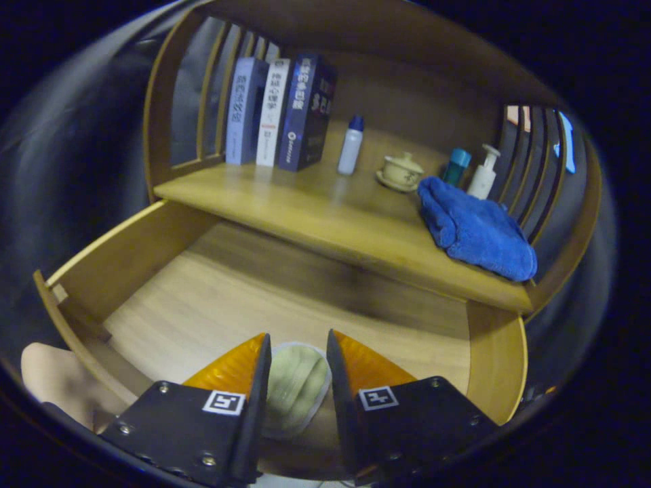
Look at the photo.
(1) What's the distance to the teal bottle seen at (456, 165) from the camera position?
Solution: 0.342 meters.
(2) Tell me how far into the scene the wooden drawer seen at (129, 257) sits, measured from the camera.
Solution: 0.181 meters.
(3) Estimate depth: the spot at pixel (159, 130).
Solution: 0.176 meters.
(4) How far into the scene is the saucer seen at (395, 186), counting from the camera?
Solution: 0.383 meters.
(5) Okay, how far behind the countertop seen at (333, 217) does the spot at pixel (462, 313) sit?
Solution: 0.055 meters.
